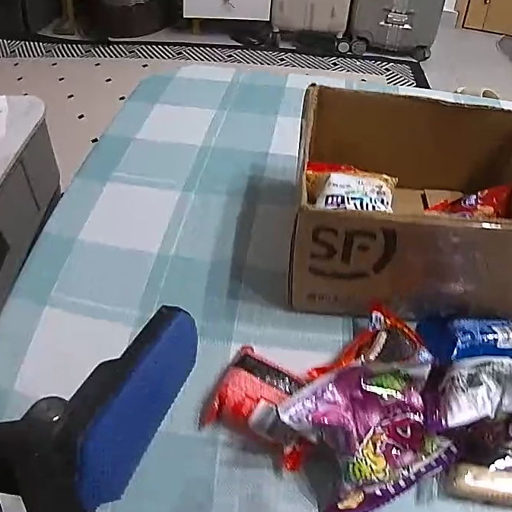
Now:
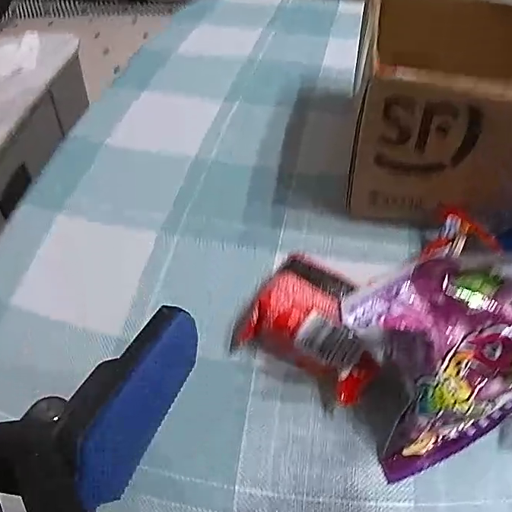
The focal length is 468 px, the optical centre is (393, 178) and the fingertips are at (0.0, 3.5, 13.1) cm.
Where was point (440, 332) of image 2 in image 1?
[358, 420]
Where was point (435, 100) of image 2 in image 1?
[354, 227]
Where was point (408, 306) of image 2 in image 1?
[331, 404]
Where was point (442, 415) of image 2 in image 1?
[364, 481]
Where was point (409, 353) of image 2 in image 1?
[333, 438]
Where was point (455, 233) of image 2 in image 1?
[377, 328]
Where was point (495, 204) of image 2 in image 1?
[416, 298]
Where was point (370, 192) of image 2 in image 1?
[307, 293]
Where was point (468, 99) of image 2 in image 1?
[382, 226]
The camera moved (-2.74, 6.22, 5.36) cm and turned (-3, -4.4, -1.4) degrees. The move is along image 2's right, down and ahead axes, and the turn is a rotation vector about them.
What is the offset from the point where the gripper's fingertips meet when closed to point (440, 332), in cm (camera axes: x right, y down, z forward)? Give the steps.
Match in image 1: (358, 420)
Lens distortion: too large to triangulate
Depth ≈ 21.8 cm
Right of the camera ≈ 2.3 cm
Down from the camera ≈ 7.5 cm
Offset = (right, down, depth) - fingertips = (2.3, 7.5, 21.8) - (0.0, 3.5, 13.1) = (2.3, 4.0, 8.7) cm
Between the fingers? no
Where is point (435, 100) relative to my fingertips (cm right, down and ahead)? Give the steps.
Match in image 1: (354, 227)
Lens distortion: small
With the camera's turn undone = (354, 227) rotated by (3, 4.4, 1.4) degrees = (389, 202)
Shift in y = 202 - 100 = 102 px
Pixels from centre = 202 - 178 = 24 px
Depth = (focal length * move down - pixels from centre * move ahead) / shift = (468 * 6.22 - 24 * 5.36) / 102 = (2910.96 - 128.64) / 102 = 2782.32 / 102 = 27.3 cm
Right of the camera ≈ 2.5 cm
Down from the camera ≈ -4.7 cm
Offset = (right, down, depth) - fingertips = (2.5, -4.7, 27.3) - (0.0, 3.5, 13.1) = (2.5, -8.2, 14.2) cm
Between the fingers? no
